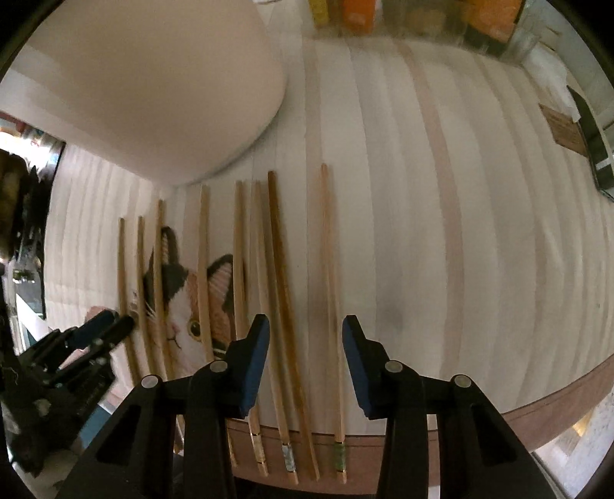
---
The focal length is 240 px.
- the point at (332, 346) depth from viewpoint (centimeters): 16.4
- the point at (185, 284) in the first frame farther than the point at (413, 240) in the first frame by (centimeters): 3.8
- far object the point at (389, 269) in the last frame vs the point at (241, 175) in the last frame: point at (241, 175) in the last frame
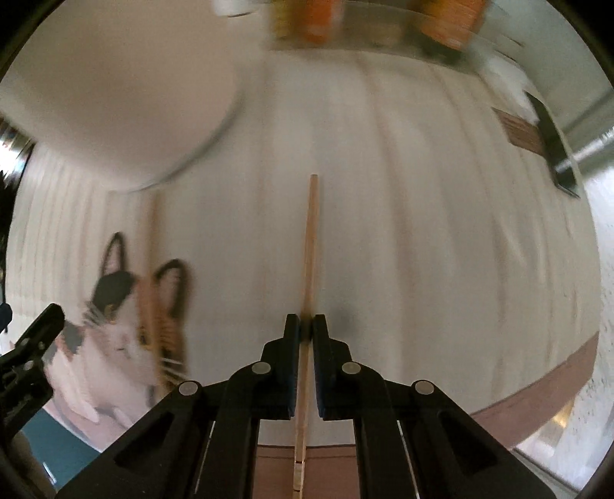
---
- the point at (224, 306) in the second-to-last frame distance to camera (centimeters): 18.2
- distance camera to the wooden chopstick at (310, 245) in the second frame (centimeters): 16.6
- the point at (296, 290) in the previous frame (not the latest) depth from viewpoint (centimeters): 17.0
